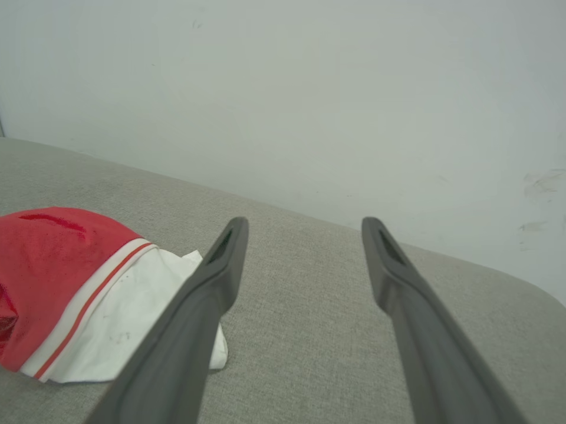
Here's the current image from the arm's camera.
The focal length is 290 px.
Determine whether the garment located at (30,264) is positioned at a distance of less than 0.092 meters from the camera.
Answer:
No
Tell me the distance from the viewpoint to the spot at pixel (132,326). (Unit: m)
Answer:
0.233
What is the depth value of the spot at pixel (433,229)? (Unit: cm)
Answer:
60.3
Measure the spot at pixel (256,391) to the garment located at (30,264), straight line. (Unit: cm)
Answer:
18.6
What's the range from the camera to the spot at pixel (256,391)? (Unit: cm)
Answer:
20.9
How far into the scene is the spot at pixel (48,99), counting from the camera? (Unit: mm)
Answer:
773
